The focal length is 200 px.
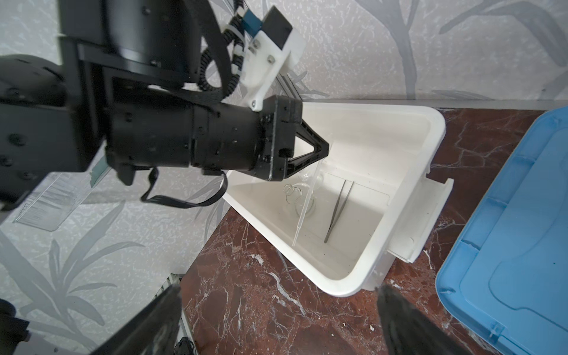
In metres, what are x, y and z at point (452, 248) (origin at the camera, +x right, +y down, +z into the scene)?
(0.250, 0.092, 0.284)

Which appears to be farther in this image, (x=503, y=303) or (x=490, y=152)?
(x=490, y=152)

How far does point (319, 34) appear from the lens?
1.650ft

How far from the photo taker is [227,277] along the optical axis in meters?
0.524

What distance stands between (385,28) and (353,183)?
0.987ft

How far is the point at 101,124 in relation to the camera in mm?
131

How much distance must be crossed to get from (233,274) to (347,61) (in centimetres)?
59.1

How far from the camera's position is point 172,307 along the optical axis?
0.085 metres

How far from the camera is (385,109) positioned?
0.278 m

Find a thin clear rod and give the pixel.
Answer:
[306,203]

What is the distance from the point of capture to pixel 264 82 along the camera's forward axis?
18.8cm

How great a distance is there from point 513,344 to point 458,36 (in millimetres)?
425

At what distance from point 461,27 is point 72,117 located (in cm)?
51.9

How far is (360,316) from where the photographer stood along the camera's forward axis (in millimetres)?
322

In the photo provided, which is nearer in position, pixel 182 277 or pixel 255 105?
pixel 255 105

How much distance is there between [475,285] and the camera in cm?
26.3

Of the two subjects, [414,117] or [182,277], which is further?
[182,277]

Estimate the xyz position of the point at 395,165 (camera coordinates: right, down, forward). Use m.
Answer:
(0.208, -0.022, 0.351)
